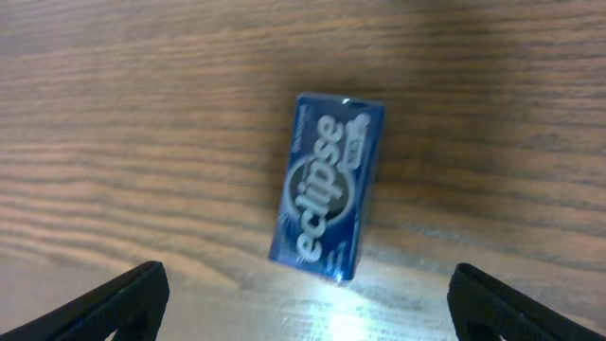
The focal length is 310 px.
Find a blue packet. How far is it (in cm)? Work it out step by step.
Pixel: (337, 131)
Edge pixels: (311, 272), (343, 97)
Apparent size = √((343 − 311)² + (272 − 97)²) = 178 px
True size ≈ 7.5 cm
Depth = focal length × true size ÷ apparent size = 310 × 7.5 ÷ 178 = 13.1 cm
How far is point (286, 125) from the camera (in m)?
0.159
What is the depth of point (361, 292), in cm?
14.7
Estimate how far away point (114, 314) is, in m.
0.074
